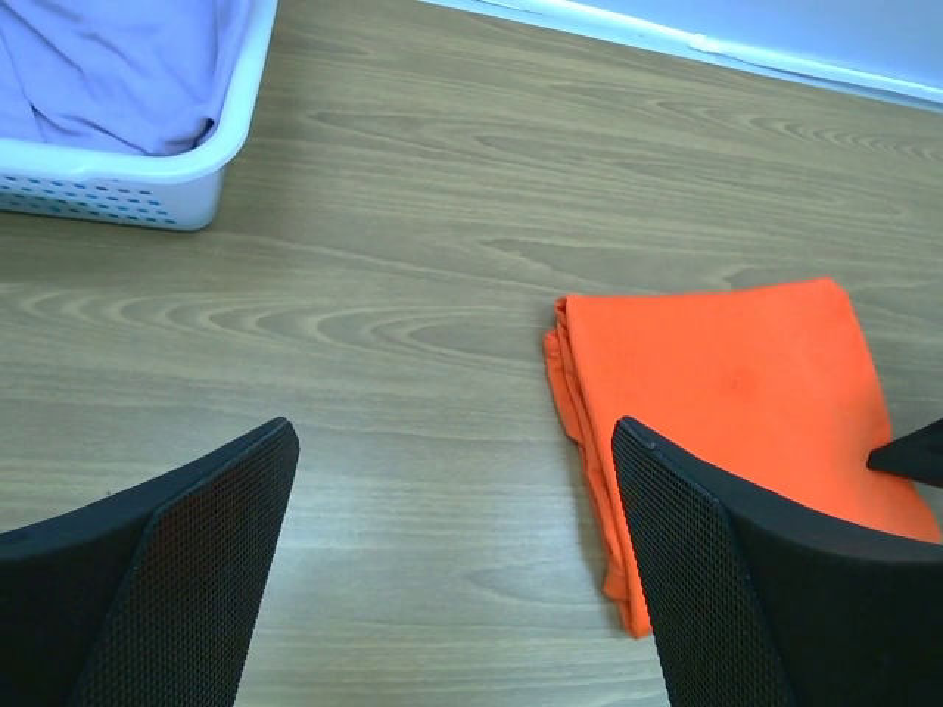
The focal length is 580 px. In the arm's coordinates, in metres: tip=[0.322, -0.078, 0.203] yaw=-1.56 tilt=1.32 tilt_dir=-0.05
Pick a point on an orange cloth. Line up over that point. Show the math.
Orange cloth: pixel (758, 379)
Spot straight below the gripper: (393, 529)
Offset right in the image ≈ 0.233 m
Offset up in the image ≈ 0.096 m
Image right, in the arm's axes = (cos(yaw), sin(yaw)) = (cos(-1.56), sin(-1.56)) = (0.011, -1.000)
Image up, in the arm's axes = (-sin(yaw), cos(yaw)) = (1.000, 0.011)
Move = offset right × image right + offset up × image up = 0.233 × (0.011, -1.000) + 0.096 × (1.000, 0.011) = (0.099, -0.232) m
Goal = tip + move = (0.322, -0.078) + (0.099, -0.232) = (0.421, -0.310) m
Distance to move = √(0.099² + (-0.232)²) = 0.252 m
Lined up before moving (within 0.02 m)? 0.252 ≥ 0.02, so no
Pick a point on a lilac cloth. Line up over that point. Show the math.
Lilac cloth: pixel (99, 74)
Spot straight below the gripper: (393, 529)
Offset right in the image ≈ -0.183 m
Offset up in the image ≈ 0.236 m
Image right, in the arm's axes = (cos(yaw), sin(yaw)) = (cos(-1.56), sin(-1.56)) = (0.011, -1.000)
Image up, in the arm's axes = (-sin(yaw), cos(yaw)) = (1.000, 0.011)
Move = offset right × image right + offset up × image up = -0.183 × (0.011, -1.000) + 0.236 × (1.000, 0.011) = (0.234, 0.186) m
Goal = tip + move = (0.322, -0.078) + (0.234, 0.186) = (0.556, 0.108) m
Distance to move = √(0.234² + 0.186²) = 0.299 m
Lined up before moving (within 0.02 m)? 0.299 ≥ 0.02, so no
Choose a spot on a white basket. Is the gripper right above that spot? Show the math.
White basket: pixel (37, 170)
Spot straight below the gripper: (393, 529)
Offset right in the image ≈ -0.171 m
Offset up in the image ≈ 0.133 m
Image right, in the arm's axes = (cos(yaw), sin(yaw)) = (cos(-1.56), sin(-1.56)) = (0.011, -1.000)
Image up, in the arm's axes = (-sin(yaw), cos(yaw)) = (1.000, 0.011)
Move = offset right × image right + offset up × image up = -0.171 × (0.011, -1.000) + 0.133 × (1.000, 0.011) = (0.131, 0.172) m
Goal = tip + move = (0.322, -0.078) + (0.131, 0.172) = (0.453, 0.094) m
Distance to move = √(0.131² + 0.172²) = 0.216 m
Lined up (within 0.02 m)? 0.216 ≥ 0.02, so no
